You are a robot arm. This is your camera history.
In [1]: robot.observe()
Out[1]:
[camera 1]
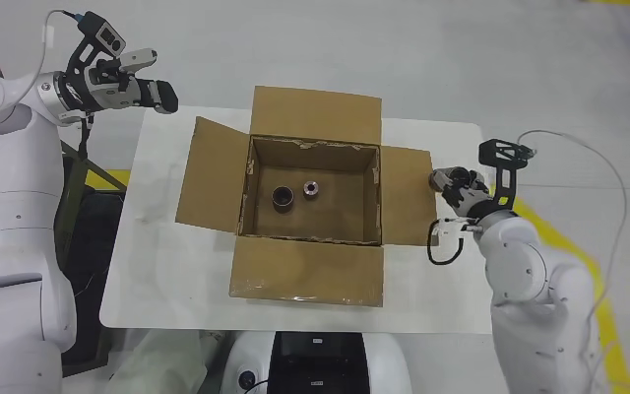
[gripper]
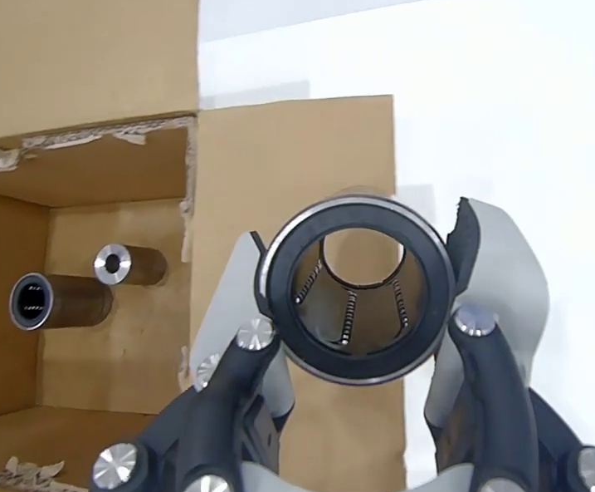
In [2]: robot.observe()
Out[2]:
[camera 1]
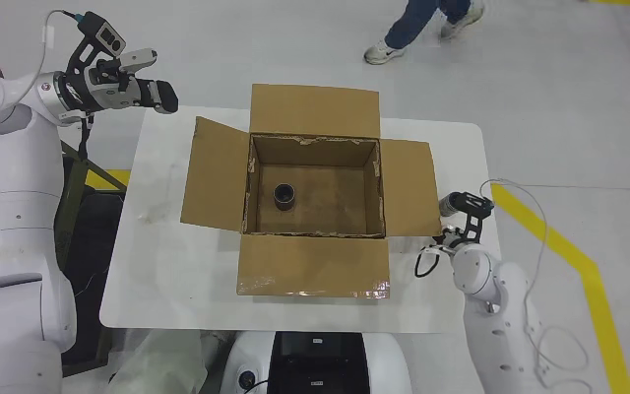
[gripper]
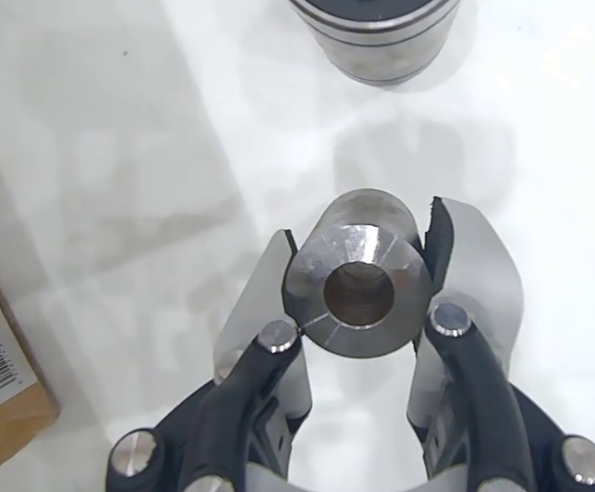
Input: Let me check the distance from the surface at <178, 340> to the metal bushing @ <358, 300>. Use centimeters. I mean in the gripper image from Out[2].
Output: 12.7 cm
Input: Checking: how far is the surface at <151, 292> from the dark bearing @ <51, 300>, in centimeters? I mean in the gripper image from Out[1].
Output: 8.2 cm
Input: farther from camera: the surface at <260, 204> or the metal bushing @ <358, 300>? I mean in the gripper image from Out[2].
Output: the surface at <260, 204>
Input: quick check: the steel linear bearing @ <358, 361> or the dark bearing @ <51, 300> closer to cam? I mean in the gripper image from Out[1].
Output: the steel linear bearing
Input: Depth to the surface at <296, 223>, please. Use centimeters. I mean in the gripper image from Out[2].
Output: 17.1 cm
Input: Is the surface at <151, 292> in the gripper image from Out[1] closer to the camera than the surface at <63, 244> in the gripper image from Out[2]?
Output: no
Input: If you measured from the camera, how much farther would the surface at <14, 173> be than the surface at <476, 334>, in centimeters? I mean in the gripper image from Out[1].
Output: 29.9 cm
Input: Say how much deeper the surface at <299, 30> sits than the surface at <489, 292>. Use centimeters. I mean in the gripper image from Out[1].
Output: 34.6 cm
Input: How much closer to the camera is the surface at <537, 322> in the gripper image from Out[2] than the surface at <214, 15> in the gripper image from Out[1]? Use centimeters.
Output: 109.1 cm
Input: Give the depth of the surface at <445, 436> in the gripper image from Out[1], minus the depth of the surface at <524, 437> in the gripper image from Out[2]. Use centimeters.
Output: 2.2 cm
